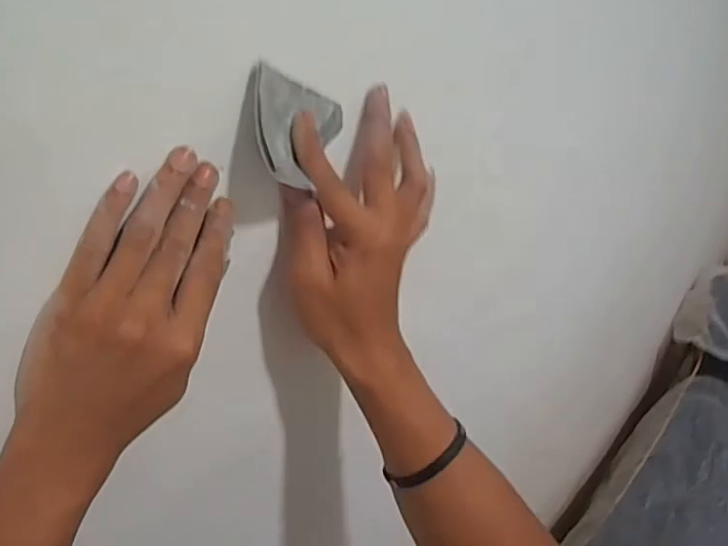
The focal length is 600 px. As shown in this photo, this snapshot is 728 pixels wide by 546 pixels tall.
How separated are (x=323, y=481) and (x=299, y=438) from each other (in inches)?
2.68

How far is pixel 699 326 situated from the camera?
119.3cm

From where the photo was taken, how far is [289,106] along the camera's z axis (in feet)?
1.095

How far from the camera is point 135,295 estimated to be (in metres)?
0.263

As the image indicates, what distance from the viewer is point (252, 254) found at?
0.352 meters

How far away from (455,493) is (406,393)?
0.073m

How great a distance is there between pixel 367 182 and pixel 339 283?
0.225ft

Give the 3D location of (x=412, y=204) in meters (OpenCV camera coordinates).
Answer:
(0.032, -0.044, 0.383)

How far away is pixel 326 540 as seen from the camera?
53.0 cm

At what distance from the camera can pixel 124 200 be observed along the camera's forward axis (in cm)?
26.9

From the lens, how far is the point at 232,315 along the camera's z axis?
361mm

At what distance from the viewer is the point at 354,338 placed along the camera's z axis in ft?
1.147

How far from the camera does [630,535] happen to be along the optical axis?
3.117 feet

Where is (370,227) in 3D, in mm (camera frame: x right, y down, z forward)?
(4, -26, 342)

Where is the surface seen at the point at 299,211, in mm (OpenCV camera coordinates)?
(-37, -36, 346)
